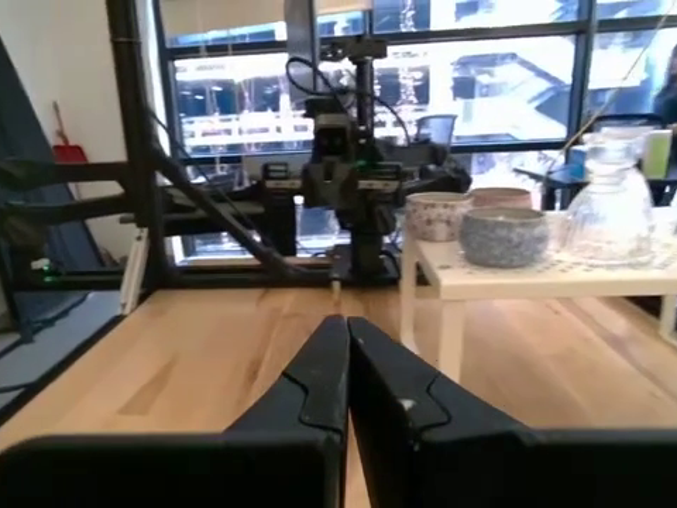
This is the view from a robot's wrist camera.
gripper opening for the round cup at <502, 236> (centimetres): 6.0
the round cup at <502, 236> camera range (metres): 0.319
